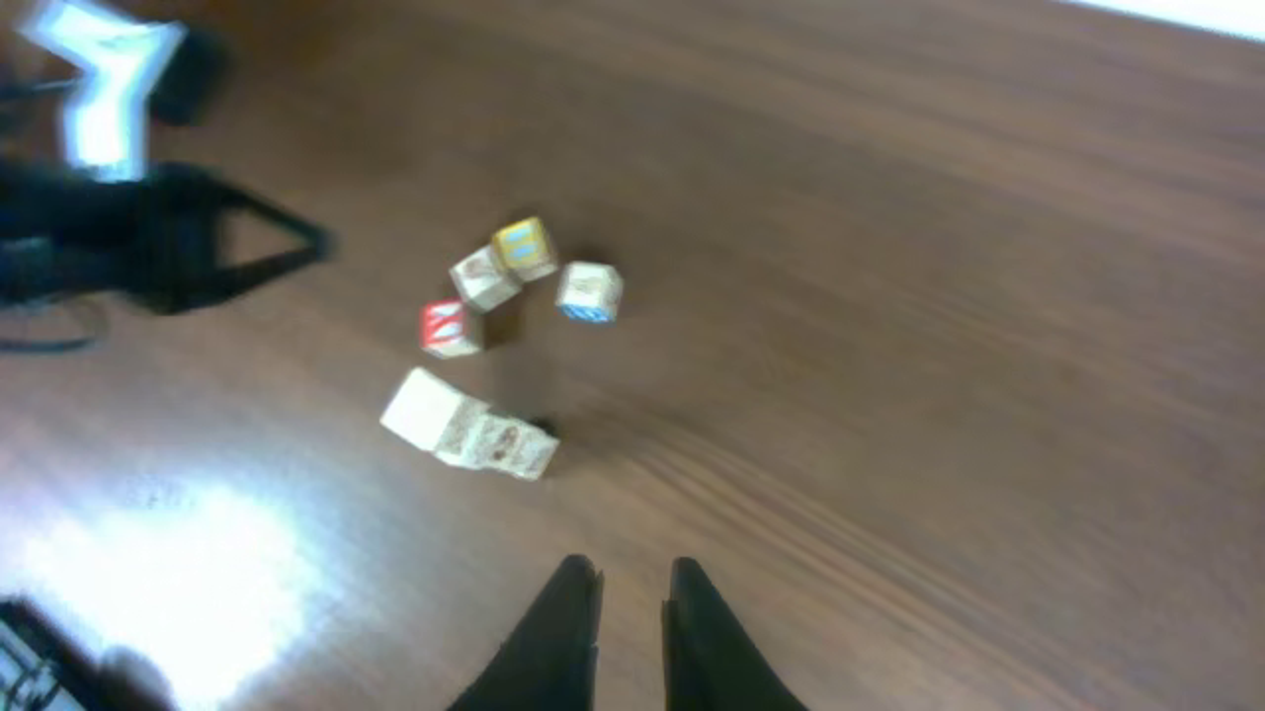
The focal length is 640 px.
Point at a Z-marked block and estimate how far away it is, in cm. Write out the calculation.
Pixel: (485, 283)
Endpoints: (467, 257), (497, 303)
Size in the image = sqrt((497 - 467)^2 + (303 - 257)^2) = 55 px
Actual size ≈ 3.9 cm
Depth = focal length * actual size / size in the image = 640 * 3.9 / 55 = 45.4 cm
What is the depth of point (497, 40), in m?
0.542
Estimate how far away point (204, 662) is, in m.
0.451
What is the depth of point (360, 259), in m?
0.513
